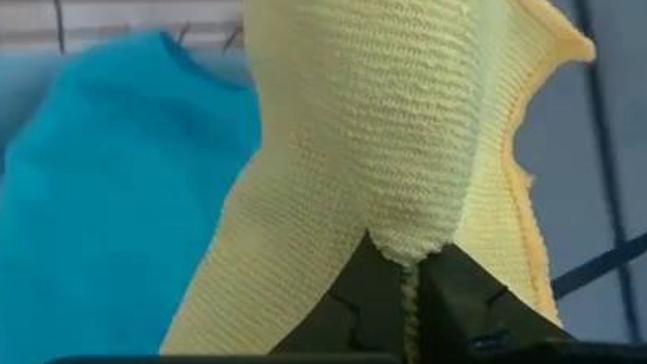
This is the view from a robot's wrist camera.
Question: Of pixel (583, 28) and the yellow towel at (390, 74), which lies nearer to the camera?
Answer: The yellow towel at (390, 74), by the look of it.

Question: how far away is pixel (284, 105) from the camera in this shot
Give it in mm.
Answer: Maybe 111 millimetres.

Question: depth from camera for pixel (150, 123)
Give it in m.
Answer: It's 0.237 metres away.

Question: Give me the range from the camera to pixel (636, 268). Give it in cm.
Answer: Its depth is about 182.2 centimetres.

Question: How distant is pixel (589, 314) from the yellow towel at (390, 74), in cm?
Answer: Just about 190.6 centimetres.

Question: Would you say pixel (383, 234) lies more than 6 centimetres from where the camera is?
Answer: yes

